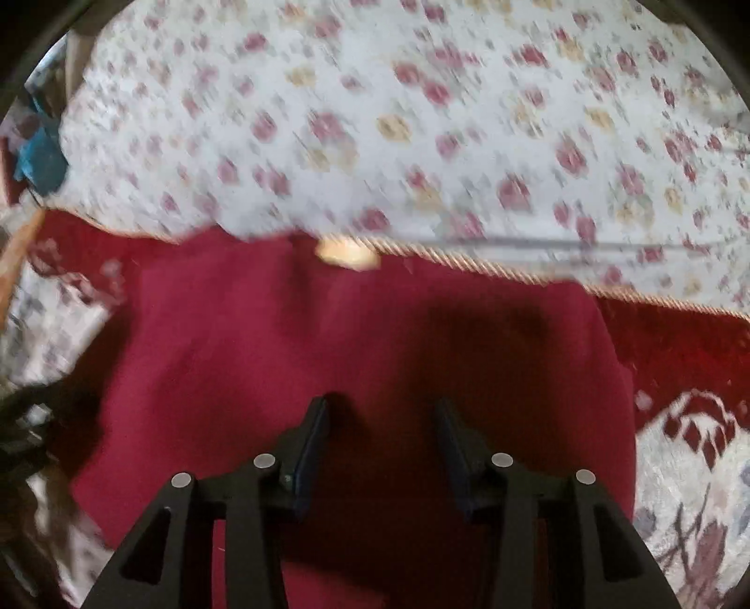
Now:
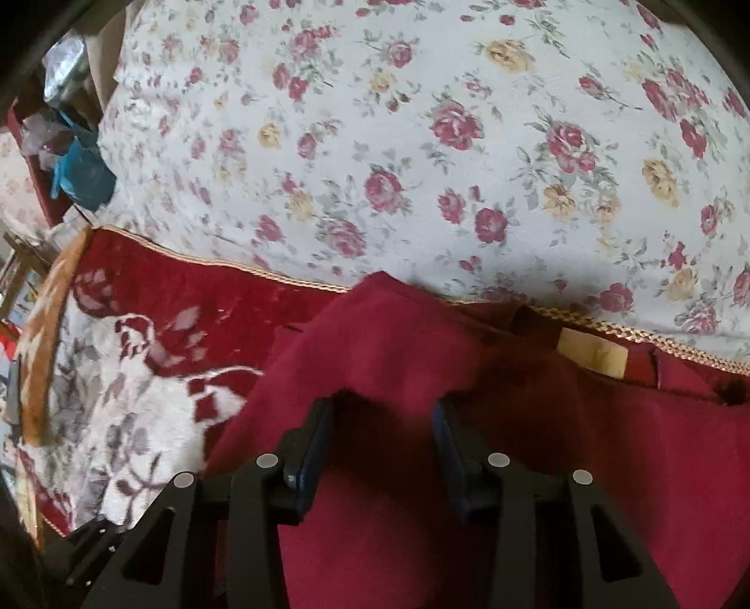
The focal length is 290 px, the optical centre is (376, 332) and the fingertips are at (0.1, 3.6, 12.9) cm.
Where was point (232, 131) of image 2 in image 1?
[157, 136]
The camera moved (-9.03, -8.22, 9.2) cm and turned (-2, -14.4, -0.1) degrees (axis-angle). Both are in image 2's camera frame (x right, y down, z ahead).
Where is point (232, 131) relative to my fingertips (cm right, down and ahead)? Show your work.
Match in image 1: (157, 136)
Lens distortion: too large to triangulate
Depth ≈ 18.5 cm
Right of the camera ≈ -12.7 cm
Down from the camera ≈ -17.7 cm
Offset = (right, down, depth) − fingertips = (-12.7, -17.7, 18.5) − (0.1, 3.6, 12.9) = (-12.8, -21.3, 5.6) cm
Would the fingertips close on that exact spot? no
